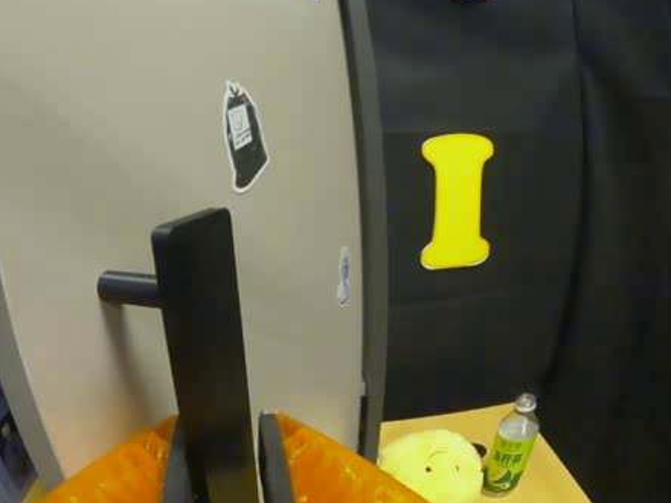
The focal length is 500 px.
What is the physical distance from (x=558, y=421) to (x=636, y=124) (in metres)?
0.813

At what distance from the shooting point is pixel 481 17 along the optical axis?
35.38 inches

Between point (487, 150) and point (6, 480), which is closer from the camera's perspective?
point (6, 480)

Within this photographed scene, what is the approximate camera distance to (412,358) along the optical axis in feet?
3.483

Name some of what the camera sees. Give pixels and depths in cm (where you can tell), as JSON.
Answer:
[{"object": "tall grey shoe cabinet", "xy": [141, 142]}, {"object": "yellow plush toy", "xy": [433, 470], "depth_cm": 64.5}, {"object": "green-labelled bottle", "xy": [510, 447], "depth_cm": 65.1}]

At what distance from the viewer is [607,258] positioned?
3.310 ft

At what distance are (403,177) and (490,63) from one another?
33.1 centimetres

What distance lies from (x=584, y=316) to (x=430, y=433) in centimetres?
57.6

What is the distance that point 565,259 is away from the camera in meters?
1.047

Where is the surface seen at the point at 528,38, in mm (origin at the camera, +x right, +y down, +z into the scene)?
(435, -492, 918)

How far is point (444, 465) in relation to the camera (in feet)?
2.133

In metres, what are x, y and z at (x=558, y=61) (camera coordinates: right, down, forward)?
(0.507, -0.443, 0.935)

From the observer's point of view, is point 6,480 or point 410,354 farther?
point 410,354

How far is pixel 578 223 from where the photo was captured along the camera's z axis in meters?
1.030

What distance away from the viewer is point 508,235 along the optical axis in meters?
1.020

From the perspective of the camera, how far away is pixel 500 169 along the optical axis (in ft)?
3.227

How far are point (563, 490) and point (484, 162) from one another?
28.46 inches
